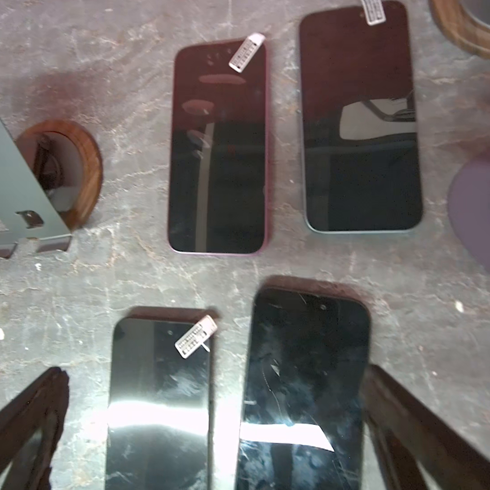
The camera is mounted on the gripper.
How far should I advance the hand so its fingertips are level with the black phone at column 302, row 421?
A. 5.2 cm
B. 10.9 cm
A
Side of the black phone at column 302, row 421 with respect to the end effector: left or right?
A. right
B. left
A
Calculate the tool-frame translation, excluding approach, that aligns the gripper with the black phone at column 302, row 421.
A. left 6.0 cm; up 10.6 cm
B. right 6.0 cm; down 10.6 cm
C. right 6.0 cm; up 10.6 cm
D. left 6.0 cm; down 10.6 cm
B
